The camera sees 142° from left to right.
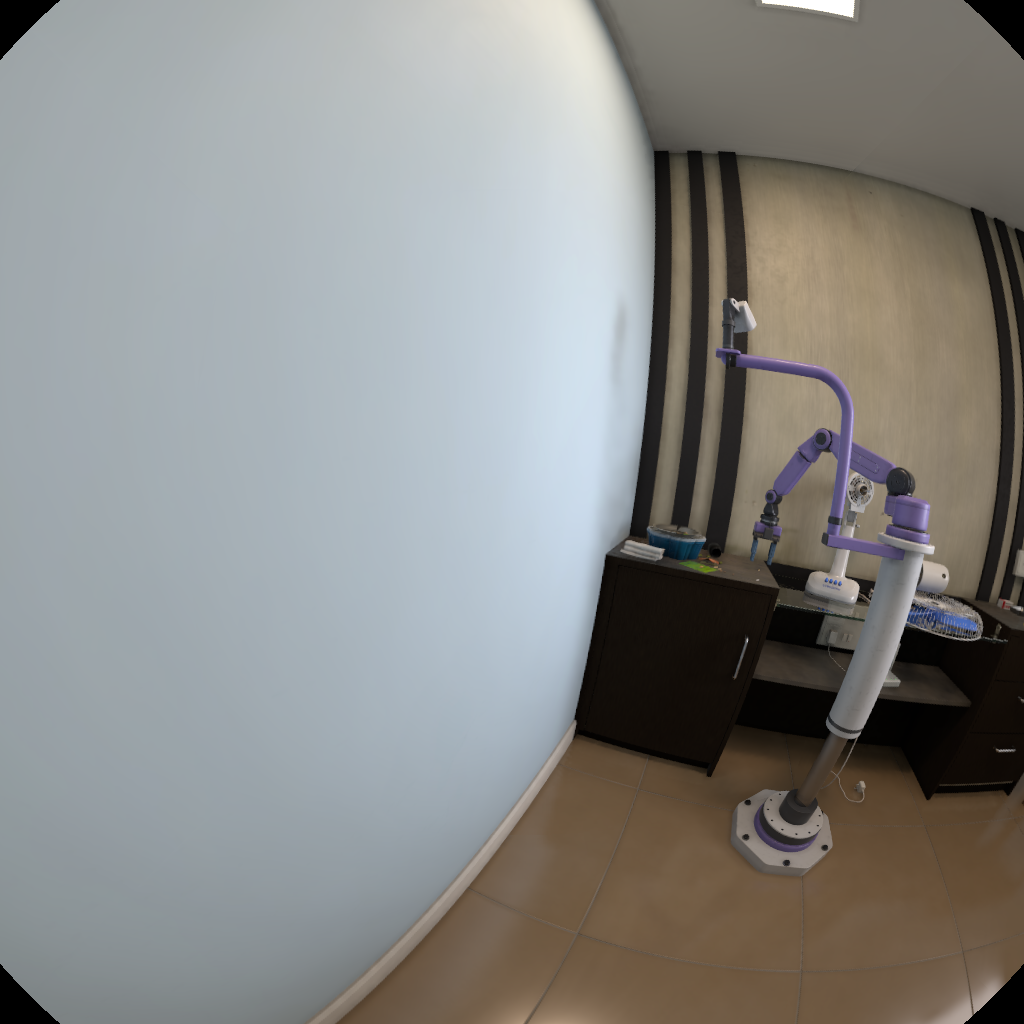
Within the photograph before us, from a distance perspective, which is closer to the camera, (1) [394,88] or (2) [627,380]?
(1) [394,88]

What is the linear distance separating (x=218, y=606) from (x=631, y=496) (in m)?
1.476

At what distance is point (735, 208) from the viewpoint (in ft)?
4.074

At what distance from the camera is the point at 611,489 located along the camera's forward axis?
47.52 inches

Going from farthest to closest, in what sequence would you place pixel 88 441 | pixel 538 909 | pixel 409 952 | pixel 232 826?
pixel 538 909 > pixel 409 952 > pixel 232 826 > pixel 88 441

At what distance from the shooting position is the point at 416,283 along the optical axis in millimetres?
351

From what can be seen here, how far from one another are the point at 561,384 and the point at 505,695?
59.1 centimetres

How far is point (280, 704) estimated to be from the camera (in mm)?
286

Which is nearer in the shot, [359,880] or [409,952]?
[359,880]

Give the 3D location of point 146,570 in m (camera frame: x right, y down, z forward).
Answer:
(-0.225, 0.036, 0.181)

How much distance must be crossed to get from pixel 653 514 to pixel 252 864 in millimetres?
1624

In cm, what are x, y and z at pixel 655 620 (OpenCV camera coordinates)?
(45.7, 34.6, 122.8)

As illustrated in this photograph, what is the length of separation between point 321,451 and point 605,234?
0.910 meters

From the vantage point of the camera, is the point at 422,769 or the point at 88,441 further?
the point at 422,769

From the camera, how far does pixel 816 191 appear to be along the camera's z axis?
1.057 meters

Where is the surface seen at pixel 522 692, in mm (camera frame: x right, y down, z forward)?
(22, 383, 817)

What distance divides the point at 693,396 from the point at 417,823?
158.8cm

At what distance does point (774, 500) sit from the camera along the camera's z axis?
3.829 ft

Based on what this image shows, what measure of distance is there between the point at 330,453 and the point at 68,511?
20.7 centimetres

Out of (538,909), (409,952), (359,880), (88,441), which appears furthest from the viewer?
(538,909)

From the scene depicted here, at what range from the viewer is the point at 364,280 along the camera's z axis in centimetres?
29.6

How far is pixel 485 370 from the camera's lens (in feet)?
1.611

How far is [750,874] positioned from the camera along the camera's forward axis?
27.65 inches
